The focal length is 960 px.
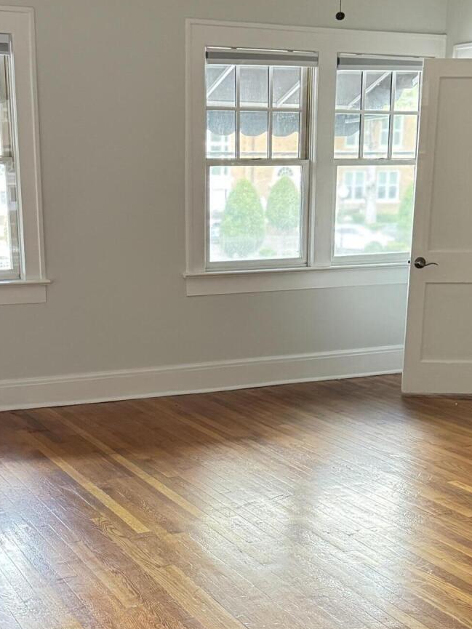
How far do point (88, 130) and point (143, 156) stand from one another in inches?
15.5

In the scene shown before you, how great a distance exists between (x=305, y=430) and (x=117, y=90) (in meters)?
2.40

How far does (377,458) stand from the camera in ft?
16.7

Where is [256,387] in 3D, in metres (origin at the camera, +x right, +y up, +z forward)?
(0.14, -0.52, 6.73)

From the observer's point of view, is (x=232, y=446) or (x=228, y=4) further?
(x=228, y=4)

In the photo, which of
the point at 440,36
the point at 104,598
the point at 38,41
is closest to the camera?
the point at 104,598

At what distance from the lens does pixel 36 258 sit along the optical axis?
5.96 meters

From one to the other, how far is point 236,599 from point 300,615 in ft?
0.83

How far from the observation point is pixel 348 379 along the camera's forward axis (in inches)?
277

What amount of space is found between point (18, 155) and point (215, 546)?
9.90ft

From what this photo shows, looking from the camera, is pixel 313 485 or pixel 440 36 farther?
pixel 440 36

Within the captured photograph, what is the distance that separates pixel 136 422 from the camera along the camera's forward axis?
18.9 feet

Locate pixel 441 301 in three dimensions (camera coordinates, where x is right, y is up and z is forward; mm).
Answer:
(1386, 75, 6560)

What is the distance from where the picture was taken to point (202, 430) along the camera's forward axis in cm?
560

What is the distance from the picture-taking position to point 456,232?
650cm

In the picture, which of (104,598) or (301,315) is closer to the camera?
(104,598)

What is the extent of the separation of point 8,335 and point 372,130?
299 centimetres

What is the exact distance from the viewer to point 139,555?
3726mm

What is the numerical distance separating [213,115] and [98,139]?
83cm

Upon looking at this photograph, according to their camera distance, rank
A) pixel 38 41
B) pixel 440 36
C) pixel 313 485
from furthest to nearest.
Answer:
pixel 440 36
pixel 38 41
pixel 313 485

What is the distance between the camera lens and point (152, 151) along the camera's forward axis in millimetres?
6279

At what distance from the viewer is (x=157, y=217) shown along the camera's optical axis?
6335 mm

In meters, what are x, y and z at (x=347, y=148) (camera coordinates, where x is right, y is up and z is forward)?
(0.78, 1.15, 6.98)
